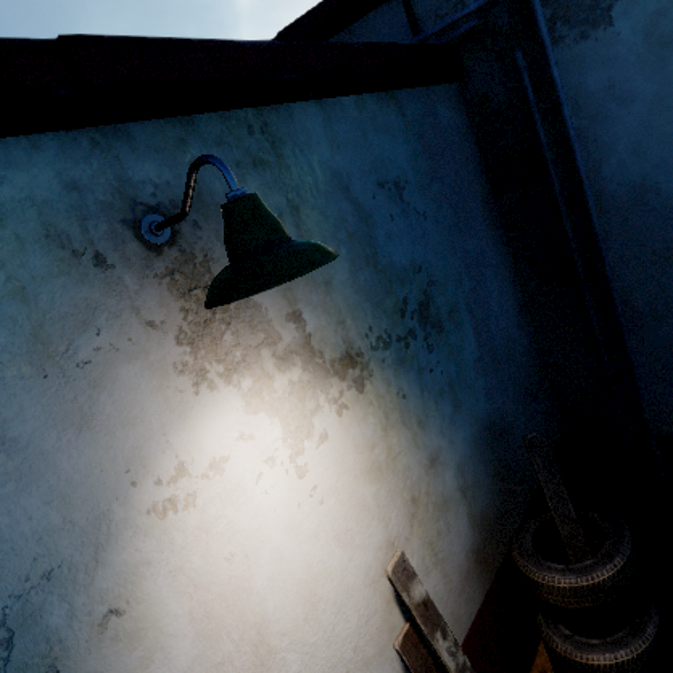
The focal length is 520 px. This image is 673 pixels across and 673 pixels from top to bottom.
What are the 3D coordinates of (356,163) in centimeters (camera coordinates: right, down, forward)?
(12, -99, 287)

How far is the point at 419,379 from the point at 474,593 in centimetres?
140

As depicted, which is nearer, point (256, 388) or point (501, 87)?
point (256, 388)

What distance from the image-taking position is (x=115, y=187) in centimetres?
186

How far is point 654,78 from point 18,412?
3897 millimetres

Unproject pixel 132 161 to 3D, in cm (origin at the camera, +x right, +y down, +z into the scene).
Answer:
(-74, -65, 192)

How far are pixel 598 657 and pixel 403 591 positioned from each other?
116 centimetres

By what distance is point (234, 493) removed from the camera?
2.09 metres

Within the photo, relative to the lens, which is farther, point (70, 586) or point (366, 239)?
point (366, 239)

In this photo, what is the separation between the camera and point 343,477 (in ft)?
8.31

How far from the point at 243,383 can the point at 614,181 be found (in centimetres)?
307

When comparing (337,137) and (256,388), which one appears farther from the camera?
(337,137)

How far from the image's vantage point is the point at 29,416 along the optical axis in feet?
5.29

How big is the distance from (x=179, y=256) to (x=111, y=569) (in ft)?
3.58

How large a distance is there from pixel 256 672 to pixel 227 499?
2.19 feet

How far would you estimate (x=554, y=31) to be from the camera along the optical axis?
11.1 feet

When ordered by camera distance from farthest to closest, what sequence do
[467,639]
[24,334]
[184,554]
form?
[467,639] → [184,554] → [24,334]

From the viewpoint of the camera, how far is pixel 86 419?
1725 millimetres

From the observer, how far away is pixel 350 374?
2644 millimetres

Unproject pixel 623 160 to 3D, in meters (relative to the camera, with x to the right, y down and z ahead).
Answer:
(2.04, -1.25, 3.46)

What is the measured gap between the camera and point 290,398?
2.34 meters

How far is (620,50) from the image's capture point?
3.20 metres

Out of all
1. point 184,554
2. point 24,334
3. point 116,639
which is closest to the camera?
point 24,334
